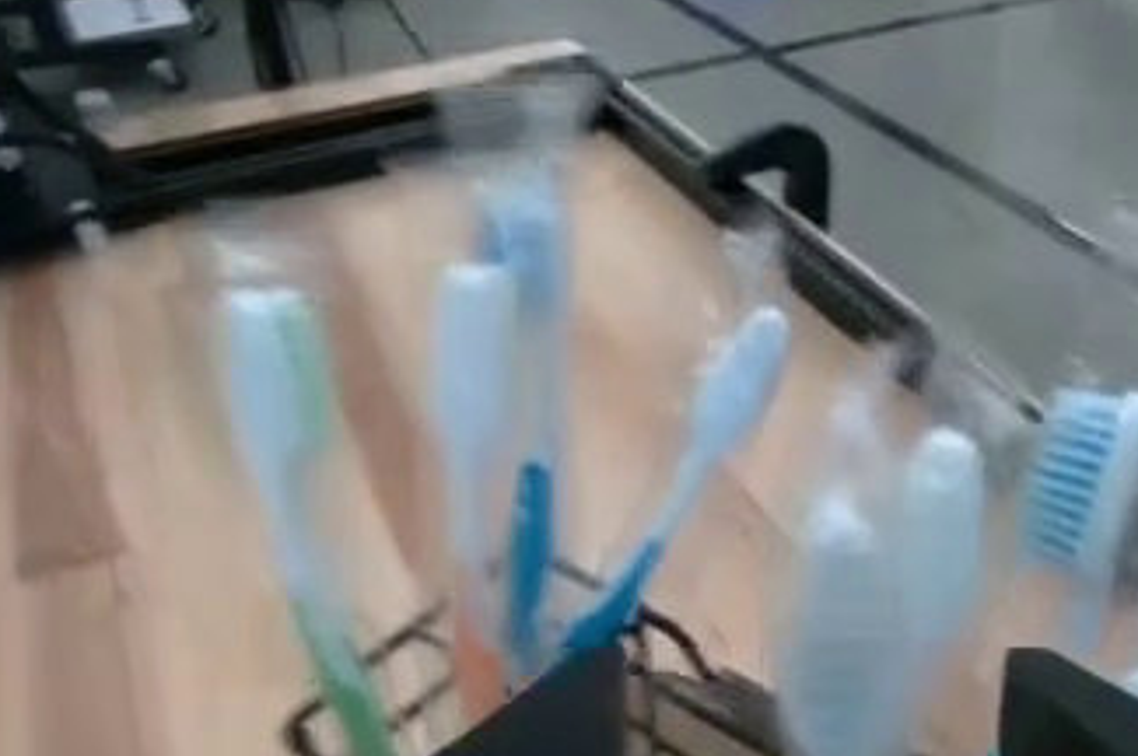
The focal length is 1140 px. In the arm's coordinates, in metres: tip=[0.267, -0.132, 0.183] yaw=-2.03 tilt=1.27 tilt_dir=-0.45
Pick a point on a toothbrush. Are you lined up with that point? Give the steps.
Toothbrush: pixel (274, 351)
Where the gripper would land if lowered straight down: below the picture
Gap right in the picture ≈ -0.083 m
Gap up in the picture ≈ 0.088 m
Picture right, in the arm's axes = (cos(yaw), sin(yaw)) = (cos(-2.03), sin(-2.03)) = (-0.443, -0.896)
Picture up, in the arm's axes = (-sin(yaw), cos(yaw)) = (0.896, -0.443)
Move = gap right * picture right + gap up * picture up = -0.083 * (-0.443, -0.896) + 0.088 * (0.896, -0.443) = (0.116, 0.035) m
Target = tip + move = (0.267, -0.132) + (0.116, 0.035) = (0.383, -0.097) m
Distance to move = sqrt(0.116^2 + 0.035^2) = 0.121 m
Lined up (within 0.02 m)? 0.121 >= 0.02, so no
